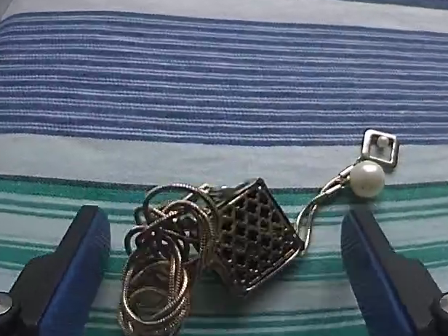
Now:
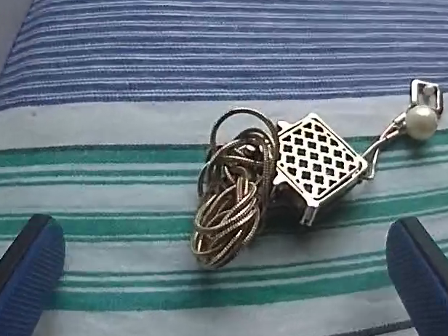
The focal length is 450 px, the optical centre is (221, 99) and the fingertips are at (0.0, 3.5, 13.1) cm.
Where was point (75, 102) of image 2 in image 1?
[17, 132]
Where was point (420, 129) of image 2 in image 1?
[364, 187]
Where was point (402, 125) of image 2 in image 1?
[346, 180]
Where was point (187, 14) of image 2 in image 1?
[136, 50]
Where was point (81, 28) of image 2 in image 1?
[33, 58]
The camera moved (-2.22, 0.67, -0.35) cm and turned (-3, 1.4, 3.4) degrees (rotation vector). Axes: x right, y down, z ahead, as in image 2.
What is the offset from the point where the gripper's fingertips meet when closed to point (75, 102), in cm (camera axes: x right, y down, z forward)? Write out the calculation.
Same point in image 1: (17, 132)
Lens distortion: too large to triangulate
Depth by eye ~ 13.8 cm
Right of the camera = (x - centre x) * depth / focal length = (75 - 221) * 13.8 / 450 = -4.5 cm
Down from the camera = (y - centre y) * depth / focal length = (102 - 99) * 13.8 / 450 = 0.1 cm
Offset = (right, down, depth) - fingertips = (-4.5, 0.1, 13.8) - (0.0, 3.5, 13.1) = (-4.5, -3.4, 0.7) cm
Between the fingers? no
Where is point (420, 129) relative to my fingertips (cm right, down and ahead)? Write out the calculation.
Same point in image 1: (364, 187)
Lens distortion: too large to triangulate
Depth by eye ~ 13.4 cm
Right of the camera ~ 6.4 cm
Down from the camera ~ 1.0 cm
Offset = (right, down, depth) - fingertips = (6.4, 1.0, 13.4) - (0.0, 3.5, 13.1) = (6.4, -2.5, 0.3) cm
Between the fingers? no
